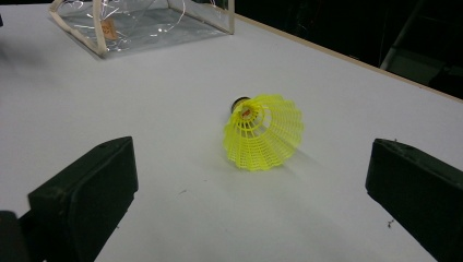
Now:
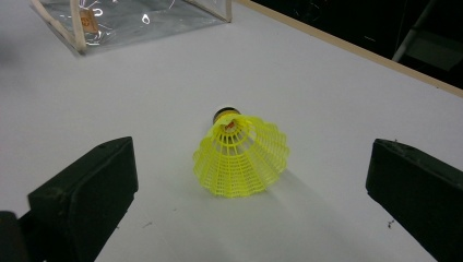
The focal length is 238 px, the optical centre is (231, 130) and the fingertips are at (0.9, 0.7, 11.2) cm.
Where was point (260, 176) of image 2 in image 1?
[277, 153]
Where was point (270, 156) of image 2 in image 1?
[286, 135]
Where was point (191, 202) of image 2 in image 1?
[219, 174]
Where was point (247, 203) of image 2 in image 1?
[267, 175]
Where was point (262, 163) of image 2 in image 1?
[278, 142]
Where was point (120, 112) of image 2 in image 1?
[144, 105]
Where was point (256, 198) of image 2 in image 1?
[274, 171]
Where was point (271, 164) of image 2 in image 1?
[286, 141]
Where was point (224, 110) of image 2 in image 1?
[241, 99]
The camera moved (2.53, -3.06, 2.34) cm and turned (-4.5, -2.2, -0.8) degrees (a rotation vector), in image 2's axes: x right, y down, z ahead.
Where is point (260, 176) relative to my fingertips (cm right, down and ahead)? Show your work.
In image 1: (277, 153)
Lens distortion: small
With the camera's turn undone = (277, 153) rotated by (4.5, 2.2, 0.8) degrees = (286, 135)
Disparity in y = 135 - 176 = -41 px
Pixels from centre = 135 - 130 = 5 px
Depth = (focal length × move down - pixels from centre × move ahead) / disparity = (238 × (-3.06) - 5 × 2.34) / (-41) = (-728.28 - 11.7) / (-41) = -739.98 / (-41) = 18.0 cm
Right of the camera = (x - centre x) × depth / focal length = (260 - 231) × 18.0 / 238 = 2.2 cm
Down from the camera = (y - centre y) × depth / focal length = (176 - 130) × 18.0 / 238 = 3.5 cm
Offset = (right, down, depth) - fingertips = (2.2, 3.5, 18.0) - (0.9, 0.7, 11.2) = (1.3, 2.8, 6.8) cm
Would closing now pinch that exact spot? no
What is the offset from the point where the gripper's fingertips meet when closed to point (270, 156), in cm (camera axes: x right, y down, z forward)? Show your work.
In image 1: (286, 135)
Lens distortion: small
With the camera's turn undone = (286, 135) rotated by (4.5, 2.2, 0.8) degrees = (296, 117)
Disparity in y = 117 - 156 = -39 px
Pixels from centre = 117 - 130 = -13 px
Depth = (focal length × move down - pixels from centre × move ahead) / disparity = (238 × (-3.06) - (-13) × 2.34) / (-39) = (-728.28 - (-30.42)) / (-39) = -697.86 / (-39) = 17.9 cm
Right of the camera = (x - centre x) × depth / focal length = (270 - 231) × 17.9 / 238 = 2.9 cm
Down from the camera = (y - centre y) × depth / focal length = (156 - 130) × 17.9 / 238 = 2.0 cm
Offset = (right, down, depth) - fingertips = (2.9, 2.0, 17.9) - (0.9, 0.7, 11.2) = (2.0, 1.3, 6.7) cm
Would closing now pinch that exact spot? no
